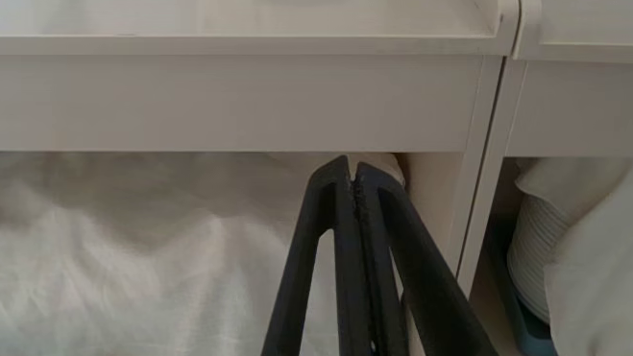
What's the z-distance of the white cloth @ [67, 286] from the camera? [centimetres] 74.0 cm
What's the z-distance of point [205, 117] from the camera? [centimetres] 50.0 cm
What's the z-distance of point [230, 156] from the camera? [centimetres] 81.3 cm
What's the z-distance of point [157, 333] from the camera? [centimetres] 75.2 cm
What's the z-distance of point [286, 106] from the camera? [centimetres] 49.5 cm
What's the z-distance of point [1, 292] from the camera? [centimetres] 74.7 cm
